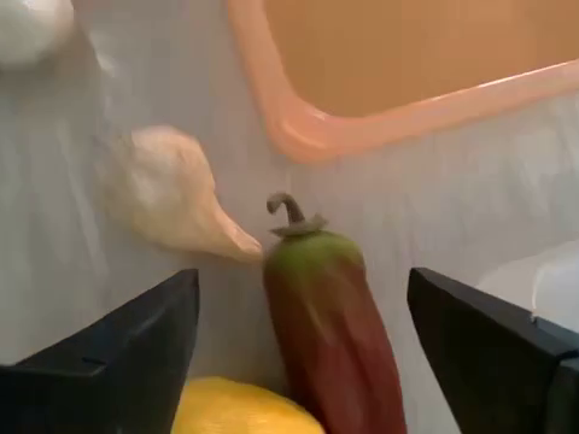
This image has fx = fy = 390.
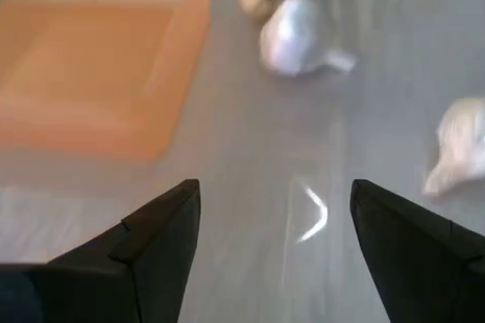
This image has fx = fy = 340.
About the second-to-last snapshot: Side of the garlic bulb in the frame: left.
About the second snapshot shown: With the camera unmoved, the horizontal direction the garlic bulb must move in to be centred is left.
